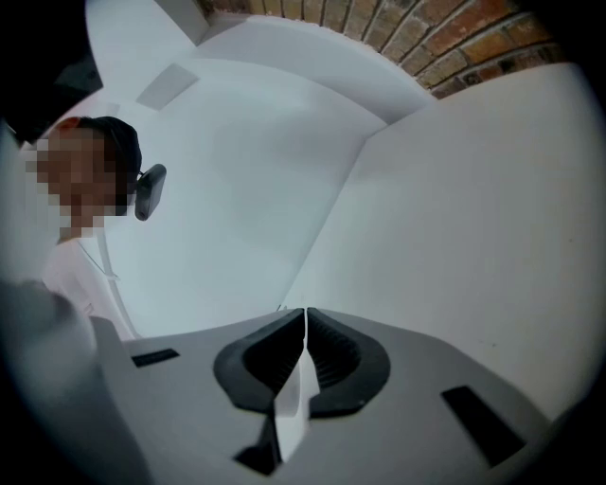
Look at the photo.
Euclidean point (379, 228)–point (229, 120) (millimetres) = 616
point (200, 251) observed depth (millimetres) = 593
point (379, 228) depth (millimetres) = 239
depth at point (431, 199) (millimetres) = 148
viewer distance to point (230, 302) (millimetres) = 701
point (200, 251) ↔ point (431, 199) distance (millimetres) = 802
proximity winner point (368, 310) vs point (398, 179) = point (368, 310)
measured depth of point (229, 120) (millimetres) = 406
